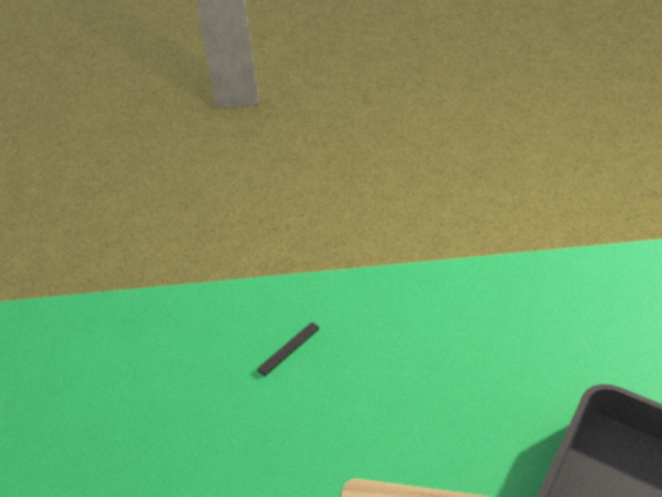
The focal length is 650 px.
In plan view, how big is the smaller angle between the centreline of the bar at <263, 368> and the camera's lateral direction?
49 deg

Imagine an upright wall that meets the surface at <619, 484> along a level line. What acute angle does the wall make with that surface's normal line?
0 deg

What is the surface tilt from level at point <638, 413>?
90 deg

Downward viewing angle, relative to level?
40 deg

